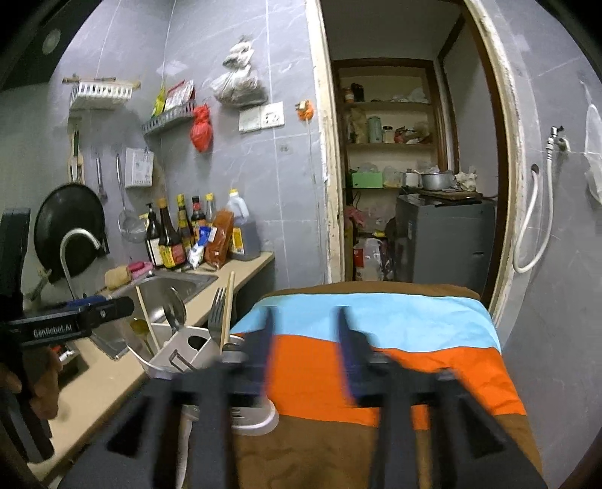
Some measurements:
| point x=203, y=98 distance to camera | 0.73 metres |
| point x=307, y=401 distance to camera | 0.27 metres |
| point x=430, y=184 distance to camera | 1.23 metres |
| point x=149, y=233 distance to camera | 0.76 metres |
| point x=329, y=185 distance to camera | 0.75 metres |
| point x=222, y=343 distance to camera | 0.23 metres |
